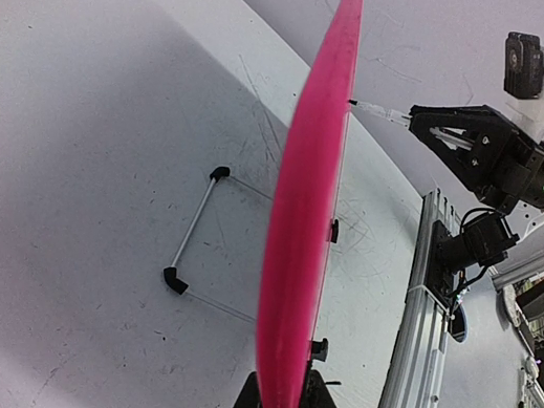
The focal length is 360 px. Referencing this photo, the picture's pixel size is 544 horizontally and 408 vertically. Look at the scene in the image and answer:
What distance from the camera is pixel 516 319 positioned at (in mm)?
748

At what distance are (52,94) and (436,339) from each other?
603mm

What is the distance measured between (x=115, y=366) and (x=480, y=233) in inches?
21.88

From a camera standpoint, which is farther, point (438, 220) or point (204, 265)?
point (438, 220)

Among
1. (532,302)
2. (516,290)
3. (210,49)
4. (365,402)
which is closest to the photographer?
(365,402)

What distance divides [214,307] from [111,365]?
108 millimetres

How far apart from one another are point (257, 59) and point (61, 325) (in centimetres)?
50.1

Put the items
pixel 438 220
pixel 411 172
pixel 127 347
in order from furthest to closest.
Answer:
pixel 411 172 → pixel 438 220 → pixel 127 347

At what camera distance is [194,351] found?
277 mm

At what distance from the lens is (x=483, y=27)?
1.728 ft

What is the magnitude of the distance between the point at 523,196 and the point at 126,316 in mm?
348

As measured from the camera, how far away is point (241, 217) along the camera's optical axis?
383mm

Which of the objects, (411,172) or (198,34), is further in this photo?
(411,172)

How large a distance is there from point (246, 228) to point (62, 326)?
0.214 metres

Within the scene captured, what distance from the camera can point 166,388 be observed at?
24.5cm

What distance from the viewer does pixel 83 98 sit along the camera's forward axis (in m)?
0.323

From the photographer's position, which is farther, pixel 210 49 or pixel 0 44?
pixel 210 49

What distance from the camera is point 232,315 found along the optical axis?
31.7 cm

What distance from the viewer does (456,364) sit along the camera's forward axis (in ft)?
1.646

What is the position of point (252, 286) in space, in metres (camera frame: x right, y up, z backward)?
(-0.020, -0.082, -0.346)

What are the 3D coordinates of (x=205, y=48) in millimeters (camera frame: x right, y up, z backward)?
(-101, 232, -496)

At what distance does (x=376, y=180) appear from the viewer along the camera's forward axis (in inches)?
24.63

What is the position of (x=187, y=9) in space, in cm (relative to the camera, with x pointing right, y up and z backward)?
(-14.3, 31.9, -52.0)
